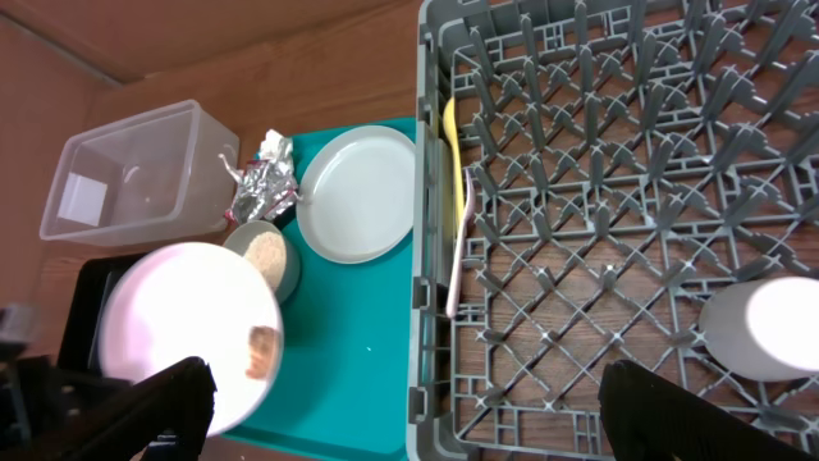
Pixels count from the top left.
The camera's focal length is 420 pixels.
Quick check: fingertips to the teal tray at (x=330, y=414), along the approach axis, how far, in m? 0.274
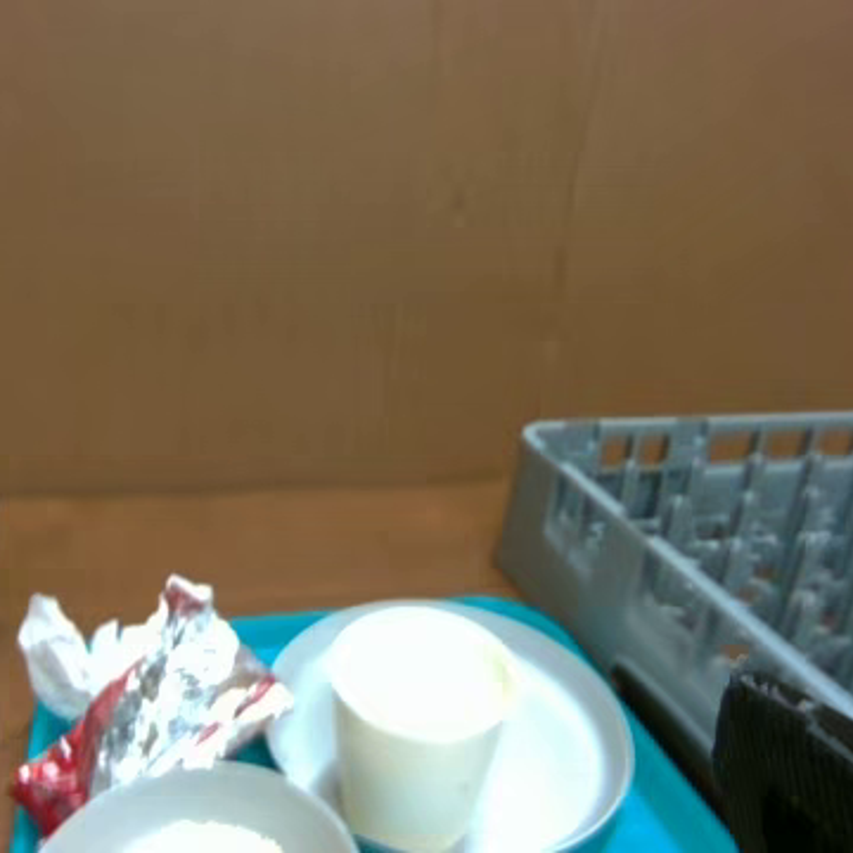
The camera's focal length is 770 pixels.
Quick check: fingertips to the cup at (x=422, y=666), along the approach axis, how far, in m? 0.178
